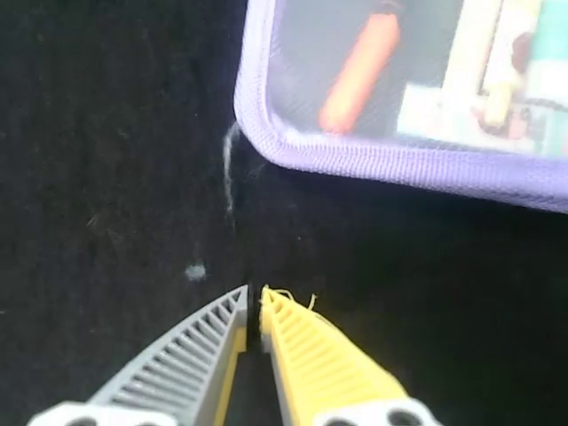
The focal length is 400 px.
Compute the depth of the surface at 123,188 in camera coordinates. [centimetres]
14.1
Length of the straight line joining the surface at 460,90 and the surface at 123,188 in centimetres?
11.7
i need the depth for the surface at 460,90
[centimetres]
13.0
